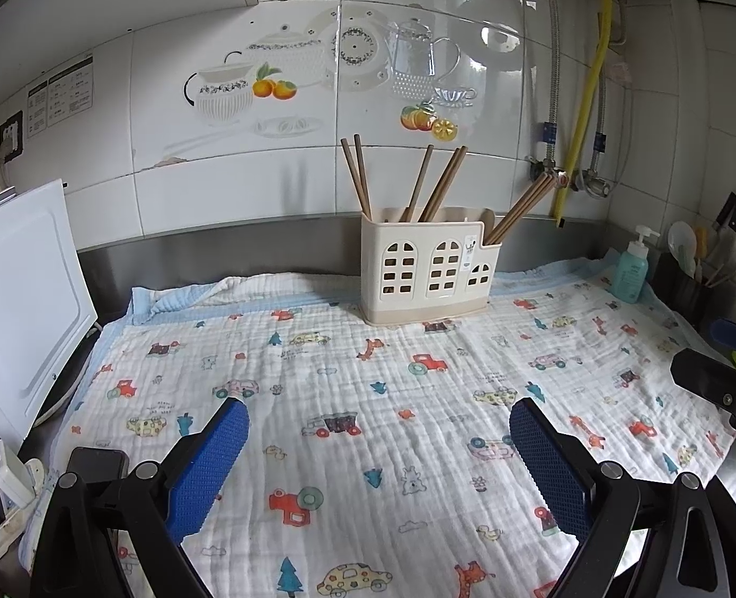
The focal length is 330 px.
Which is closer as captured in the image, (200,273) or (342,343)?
(342,343)

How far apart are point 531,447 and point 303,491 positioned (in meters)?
0.206

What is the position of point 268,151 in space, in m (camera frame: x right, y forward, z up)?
(-0.149, 0.437, 0.220)

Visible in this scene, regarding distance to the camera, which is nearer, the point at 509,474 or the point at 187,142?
the point at 509,474

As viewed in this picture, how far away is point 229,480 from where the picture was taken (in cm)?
22.6

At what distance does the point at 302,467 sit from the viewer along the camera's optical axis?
24.6 centimetres

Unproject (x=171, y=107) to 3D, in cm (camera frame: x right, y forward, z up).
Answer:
(-29.4, 36.0, 28.7)

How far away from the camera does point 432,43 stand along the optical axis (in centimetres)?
39.5

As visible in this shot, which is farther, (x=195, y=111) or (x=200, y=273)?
(x=200, y=273)

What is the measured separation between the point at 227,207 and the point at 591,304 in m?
0.643

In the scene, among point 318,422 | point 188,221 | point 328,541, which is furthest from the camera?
point 188,221

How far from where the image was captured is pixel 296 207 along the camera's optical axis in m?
0.490

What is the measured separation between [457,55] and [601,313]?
0.501m

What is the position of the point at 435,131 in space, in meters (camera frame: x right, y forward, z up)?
(0.108, 0.474, 0.273)

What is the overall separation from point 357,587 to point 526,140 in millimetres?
676

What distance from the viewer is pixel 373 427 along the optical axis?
0.288m

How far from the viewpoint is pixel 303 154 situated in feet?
1.480

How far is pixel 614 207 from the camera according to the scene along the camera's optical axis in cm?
60.6

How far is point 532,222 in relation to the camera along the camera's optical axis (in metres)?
0.566

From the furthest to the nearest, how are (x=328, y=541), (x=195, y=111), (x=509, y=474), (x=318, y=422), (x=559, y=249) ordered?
(x=559, y=249)
(x=195, y=111)
(x=318, y=422)
(x=509, y=474)
(x=328, y=541)

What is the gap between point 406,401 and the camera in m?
0.317

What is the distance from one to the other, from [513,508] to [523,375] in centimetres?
17.2

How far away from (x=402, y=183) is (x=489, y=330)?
0.269m
